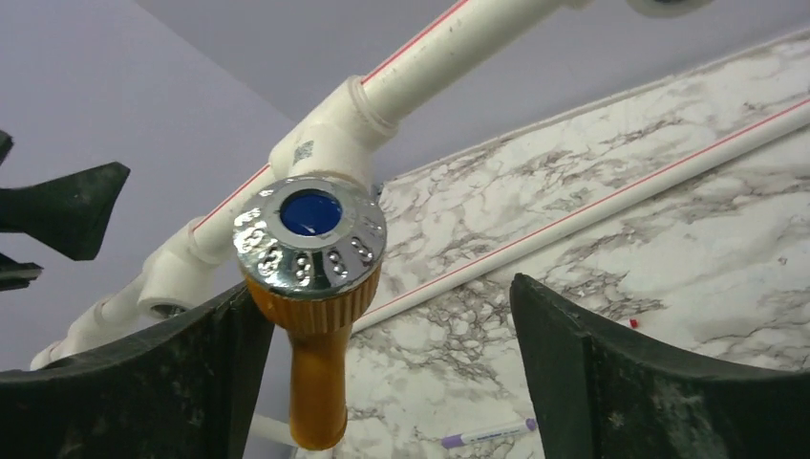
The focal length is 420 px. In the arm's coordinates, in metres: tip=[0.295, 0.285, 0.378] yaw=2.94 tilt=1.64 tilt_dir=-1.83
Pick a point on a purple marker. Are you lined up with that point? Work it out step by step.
Purple marker: at (510, 429)
Where the gripper would land, going straight down: below the picture
Offset right in the picture ~ -0.151 m
Offset up in the picture ~ 0.076 m
Picture right, in the arm's axes = (cos(yaw), sin(yaw)) = (cos(2.94), sin(2.94)) = (-0.980, 0.200)
Picture up, in the arm's axes = (-sin(yaw), cos(yaw)) = (-0.200, -0.980)
Move = offset right * picture right + offset up * picture up = -0.151 * (-0.980, 0.200) + 0.076 * (-0.200, -0.980) = (0.133, -0.105) m
New position = tip + move = (0.295, 0.285) + (0.133, -0.105) = (0.428, 0.180) m
Distance to move = sqrt(0.133**2 + (-0.105)**2) = 0.169 m
Lined up (within 0.02 m)? 0.169 >= 0.02, so no
